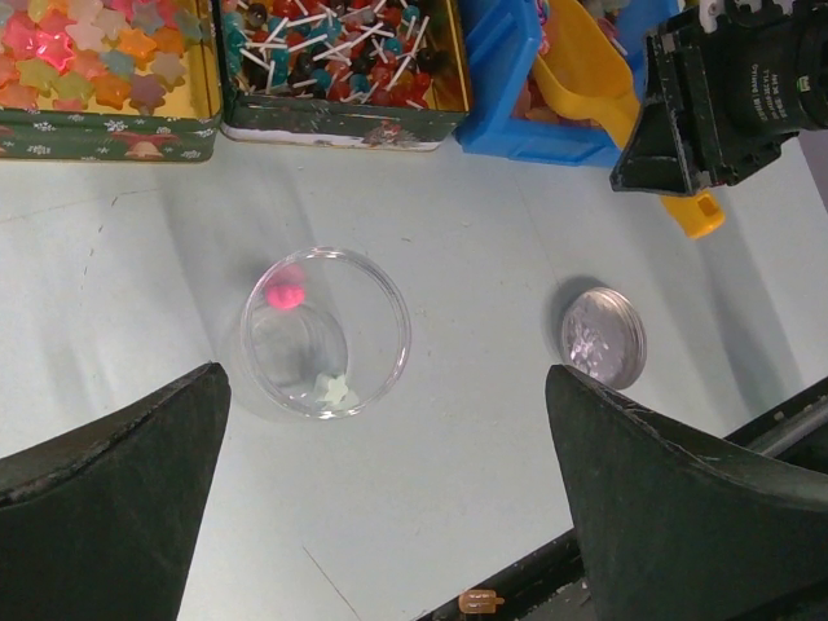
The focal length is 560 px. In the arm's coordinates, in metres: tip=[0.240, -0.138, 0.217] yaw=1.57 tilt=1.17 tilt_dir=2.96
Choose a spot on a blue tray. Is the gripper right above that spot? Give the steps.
Blue tray: at (502, 35)
Spot straight below the gripper: (252, 419)
Gap right in the image ~ 0.140 m
Gap up in the image ~ 0.253 m
Image right, in the arm's axes = (cos(yaw), sin(yaw)) = (cos(1.57), sin(1.57)) = (0.001, 1.000)
Image up, in the arm's axes = (-sin(yaw), cos(yaw)) = (-1.000, 0.001)
Move = gap right * image right + gap up * image up = 0.140 * (0.001, 1.000) + 0.253 * (-1.000, 0.001) = (-0.253, 0.140) m
Target = tip + move = (0.240, -0.138) + (-0.253, 0.140) = (-0.013, 0.002) m
Length of the move = sqrt((-0.253)**2 + 0.140**2) = 0.289 m
Lined up (within 0.02 m)? 0.289 >= 0.02, so no
